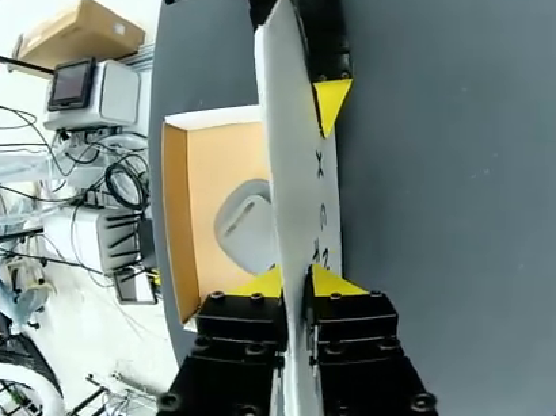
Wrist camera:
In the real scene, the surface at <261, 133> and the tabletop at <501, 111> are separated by 23.0 cm, point to point.
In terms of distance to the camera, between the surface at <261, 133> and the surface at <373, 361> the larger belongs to the surface at <261, 133>.
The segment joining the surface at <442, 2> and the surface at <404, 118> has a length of 13.5 cm.
